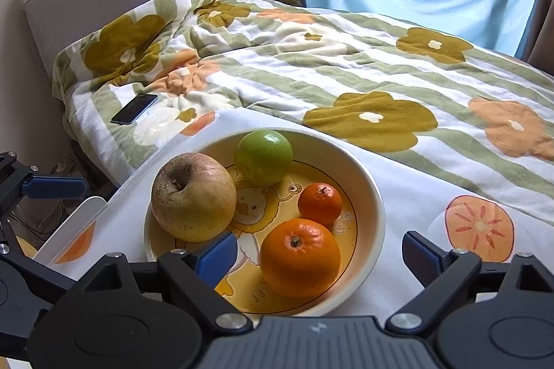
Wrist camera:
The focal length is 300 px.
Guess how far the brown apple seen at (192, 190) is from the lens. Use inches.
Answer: Approximately 7.8 inches.
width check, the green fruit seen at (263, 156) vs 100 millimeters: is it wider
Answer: No
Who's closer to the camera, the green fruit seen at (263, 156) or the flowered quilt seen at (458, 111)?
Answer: The nearer one is the green fruit.
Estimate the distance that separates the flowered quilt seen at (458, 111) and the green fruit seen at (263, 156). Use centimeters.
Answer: Straight line: 60.0 centimeters.
